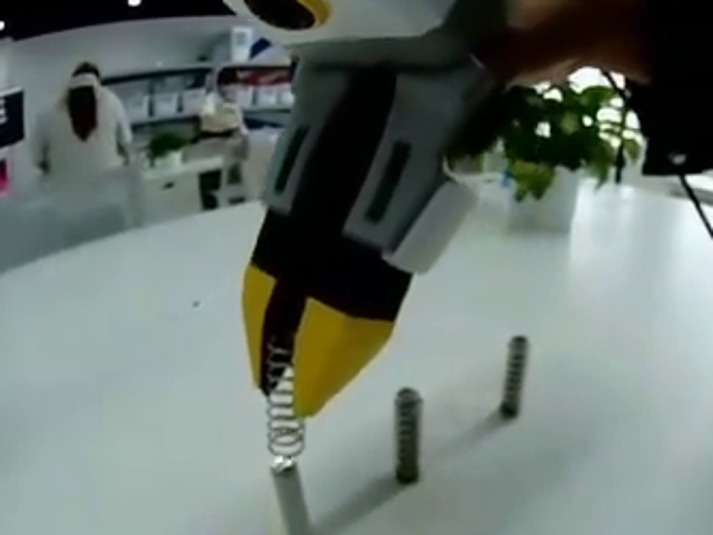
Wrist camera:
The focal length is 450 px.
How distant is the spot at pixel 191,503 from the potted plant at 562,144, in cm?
It's about 77.0 centimetres.

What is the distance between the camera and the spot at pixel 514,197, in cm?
I'd say 80.7 centimetres.

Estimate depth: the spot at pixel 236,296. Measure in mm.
About 536 millimetres from the camera.

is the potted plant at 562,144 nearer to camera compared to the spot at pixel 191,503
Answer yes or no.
No

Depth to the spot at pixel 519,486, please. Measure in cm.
The camera is 21.9 centimetres from the spot at pixel 519,486.

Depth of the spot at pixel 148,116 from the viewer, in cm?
That's 446.1 centimetres.

